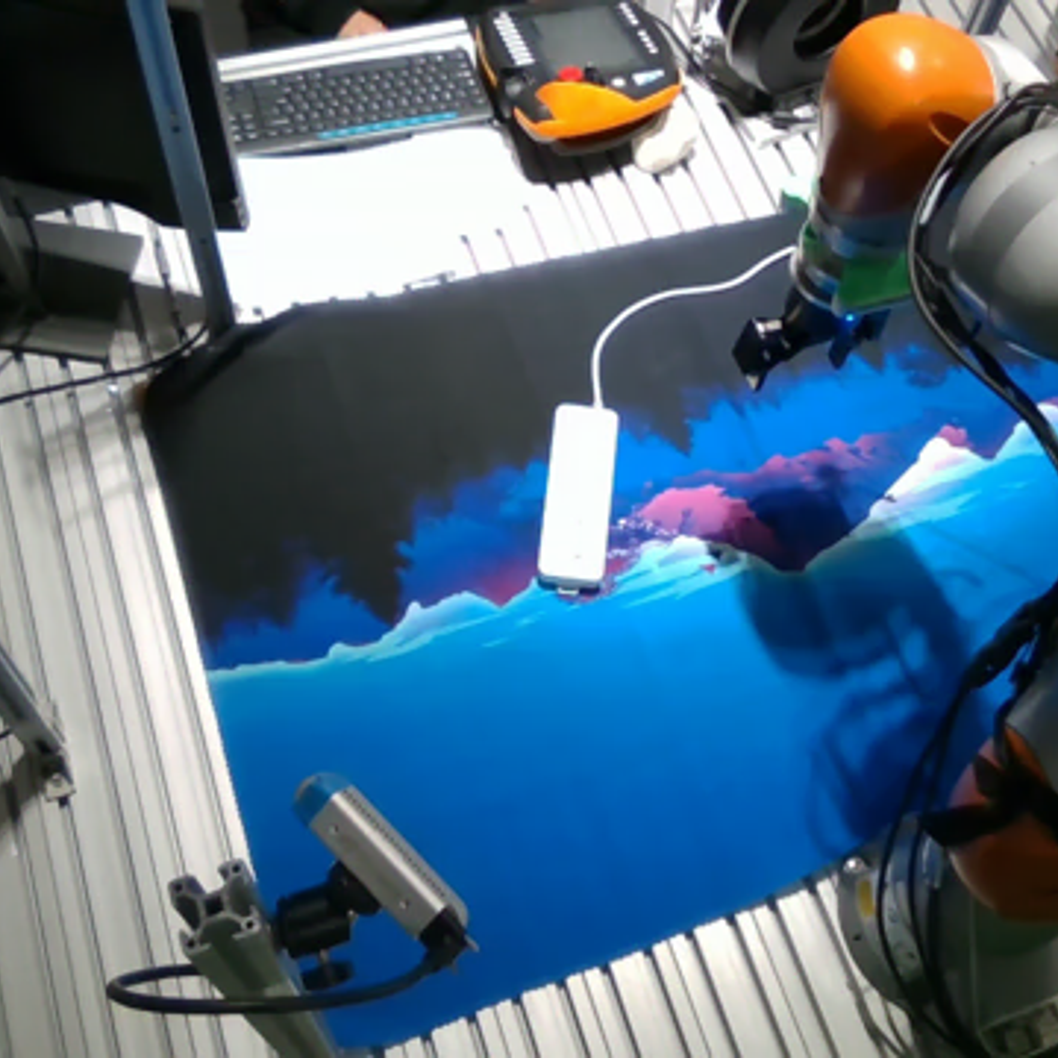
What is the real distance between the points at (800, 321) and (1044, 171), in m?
0.384
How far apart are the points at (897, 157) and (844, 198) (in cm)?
7.7
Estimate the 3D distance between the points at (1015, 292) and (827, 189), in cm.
25.9
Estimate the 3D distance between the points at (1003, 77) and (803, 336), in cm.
32.0
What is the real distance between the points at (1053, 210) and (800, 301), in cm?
38.3
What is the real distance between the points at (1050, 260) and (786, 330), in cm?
42.3
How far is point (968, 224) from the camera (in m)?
0.887
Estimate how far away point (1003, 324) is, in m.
0.878
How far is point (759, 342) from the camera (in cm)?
123.9
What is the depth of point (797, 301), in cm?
121.3
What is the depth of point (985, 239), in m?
0.873
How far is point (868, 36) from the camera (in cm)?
96.6
